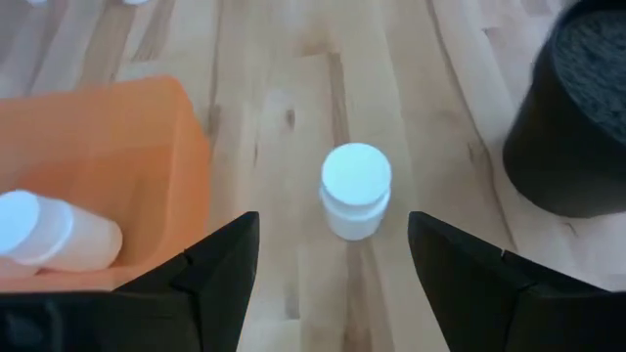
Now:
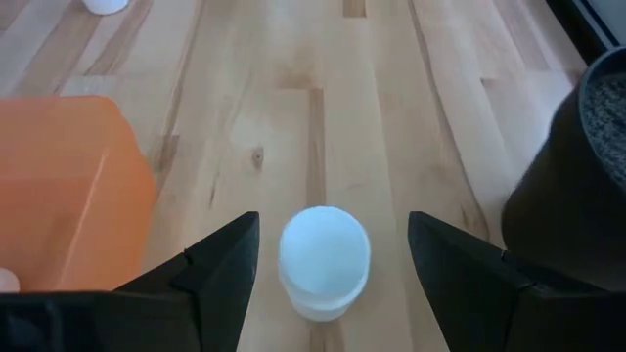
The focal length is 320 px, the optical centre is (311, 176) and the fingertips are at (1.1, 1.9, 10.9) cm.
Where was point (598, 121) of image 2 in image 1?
[573, 56]
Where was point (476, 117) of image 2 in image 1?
[480, 65]
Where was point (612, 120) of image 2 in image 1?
[586, 54]
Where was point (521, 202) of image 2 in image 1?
[517, 139]
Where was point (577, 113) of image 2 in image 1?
[551, 62]
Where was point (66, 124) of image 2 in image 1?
[139, 103]
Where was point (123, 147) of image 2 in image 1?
[188, 115]
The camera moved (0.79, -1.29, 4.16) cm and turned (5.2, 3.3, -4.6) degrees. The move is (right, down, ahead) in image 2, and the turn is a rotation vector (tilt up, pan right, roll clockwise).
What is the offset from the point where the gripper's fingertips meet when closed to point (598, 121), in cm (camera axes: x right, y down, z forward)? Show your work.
Same point in image 1: (573, 56)
Lens distortion: small
With the camera's turn undone = (573, 56) rotated by (-5.2, -3.3, 4.6) degrees = (544, 111)
Shift in x = 544 - 598 = -54 px
Pixels from centre = 544 - 311 = 233 px
Depth = (focal length · move right - pixels from centre · move ahead) / shift = (320 · 0.79 - 233 · 4.16) / (-54) = (252.8 - 969.28) / (-54) = -716.48 / (-54) = 13.3 cm
Right of the camera ≈ 12.1 cm
Down from the camera ≈ -2.3 cm
Offset = (right, down, depth) - fingertips = (12.1, -2.3, 13.3) - (1.1, 1.9, 10.9) = (11.0, -4.2, 2.4) cm
Between the fingers? no
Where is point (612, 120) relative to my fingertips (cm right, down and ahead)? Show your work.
Same point in image 1: (586, 54)
Lens distortion: small
With the camera's turn undone = (586, 54) rotated by (-5.2, -3.3, 4.6) degrees = (556, 111)
Shift in x = 556 - 612 = -56 px
Pixels from centre = 556 - 311 = 245 px
Depth = (focal length · move right - pixels from centre · move ahead) / shift = (320 · 0.79 - 245 · 4.16) / (-56) = (252.8 - 1019.2) / (-56) = -766.4 / (-56) = 13.7 cm
Right of the camera ≈ 13.1 cm
Down from the camera ≈ -2.4 cm
Offset = (right, down, depth) - fingertips = (13.1, -2.4, 13.7) - (1.1, 1.9, 10.9) = (12.0, -4.3, 2.8) cm
Between the fingers? no
